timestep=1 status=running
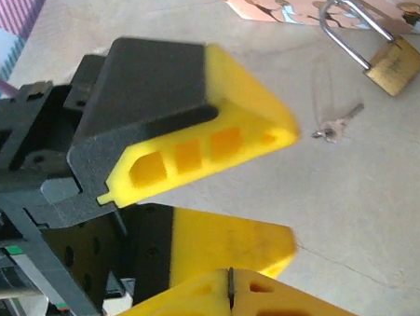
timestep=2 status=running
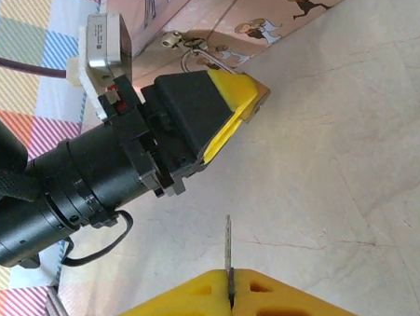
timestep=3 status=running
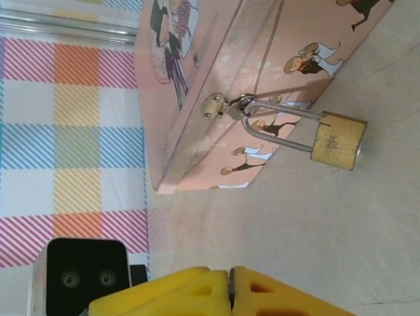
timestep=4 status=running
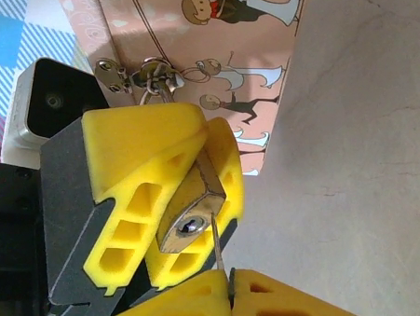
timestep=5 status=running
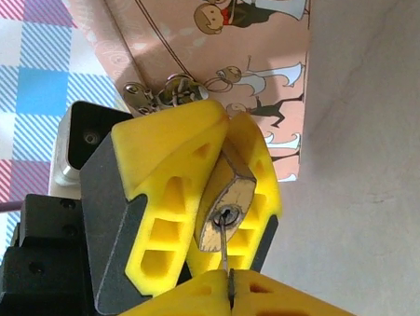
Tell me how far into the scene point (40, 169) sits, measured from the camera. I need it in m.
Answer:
~0.705 metres.
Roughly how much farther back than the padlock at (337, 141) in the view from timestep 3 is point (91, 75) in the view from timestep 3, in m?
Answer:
~0.583 metres.
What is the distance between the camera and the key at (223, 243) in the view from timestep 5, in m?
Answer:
~0.116 metres.
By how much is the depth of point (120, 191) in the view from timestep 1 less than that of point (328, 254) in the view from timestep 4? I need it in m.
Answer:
0.108 metres.
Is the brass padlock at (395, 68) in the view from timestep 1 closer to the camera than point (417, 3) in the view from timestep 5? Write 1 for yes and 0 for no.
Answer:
0
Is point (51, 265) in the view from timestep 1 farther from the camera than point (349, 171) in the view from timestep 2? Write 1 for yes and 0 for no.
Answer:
0
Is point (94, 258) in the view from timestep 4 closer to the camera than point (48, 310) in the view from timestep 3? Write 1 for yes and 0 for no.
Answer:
1
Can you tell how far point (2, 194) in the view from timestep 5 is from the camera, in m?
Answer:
~0.689 metres.
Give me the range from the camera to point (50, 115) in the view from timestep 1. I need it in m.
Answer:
~0.116 metres.
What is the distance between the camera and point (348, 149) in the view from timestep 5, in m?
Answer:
~0.217 metres.
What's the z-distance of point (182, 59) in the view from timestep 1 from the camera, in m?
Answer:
~0.113 metres.
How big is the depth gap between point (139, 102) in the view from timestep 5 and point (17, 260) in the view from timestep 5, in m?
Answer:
~0.032 metres.
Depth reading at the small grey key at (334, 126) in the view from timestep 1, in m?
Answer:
~0.254 metres.
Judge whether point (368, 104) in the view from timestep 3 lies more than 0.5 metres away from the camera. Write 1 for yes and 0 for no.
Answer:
0
